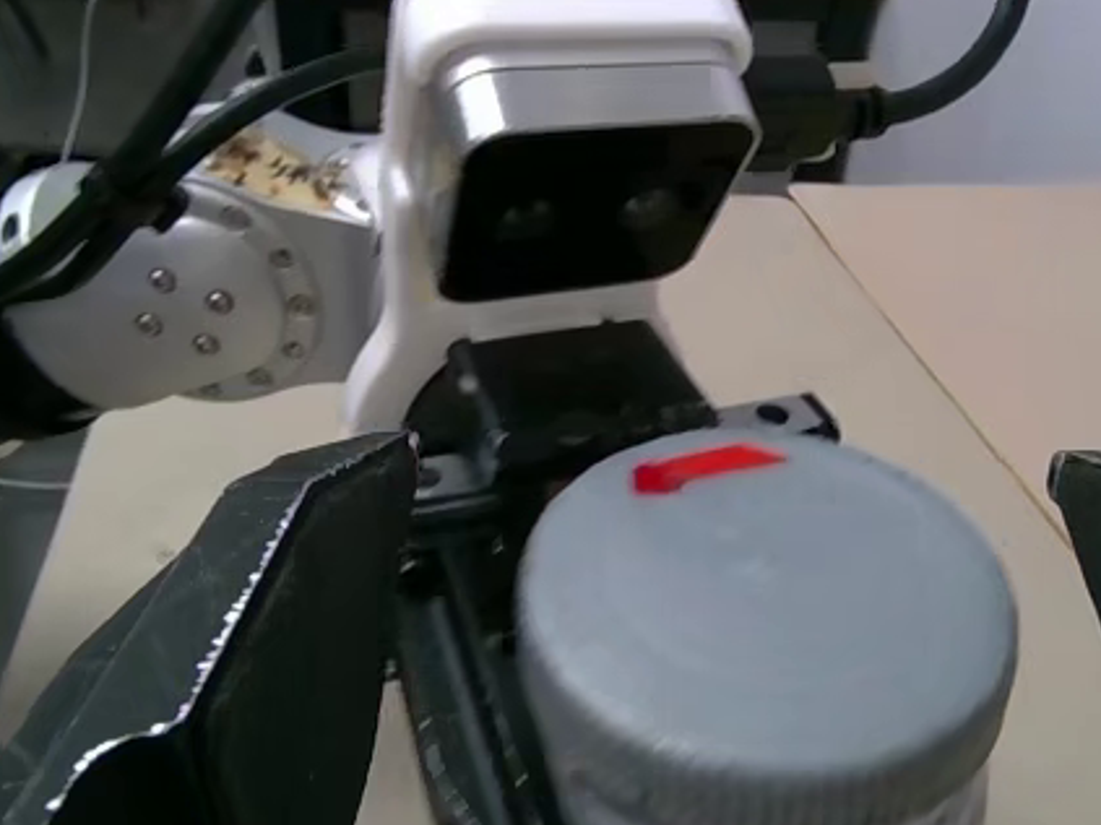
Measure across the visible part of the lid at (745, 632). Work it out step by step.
Real size ≈ 4.7 cm
Opposite edges: (521, 632), (1013, 632)
Size in the image = 1013 − 521 = 492 px
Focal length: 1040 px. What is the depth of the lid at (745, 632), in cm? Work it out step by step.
Depth = focal length × real size / size in the image = 1040 × 4.7 / 492 = 9.9 cm
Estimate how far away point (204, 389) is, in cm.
24.4
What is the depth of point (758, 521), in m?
0.107
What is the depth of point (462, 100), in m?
0.126
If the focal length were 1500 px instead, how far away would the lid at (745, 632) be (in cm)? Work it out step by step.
Depth = focal length × real size / size in the image = 1500 × 4.7 / 492 = 14.3 cm
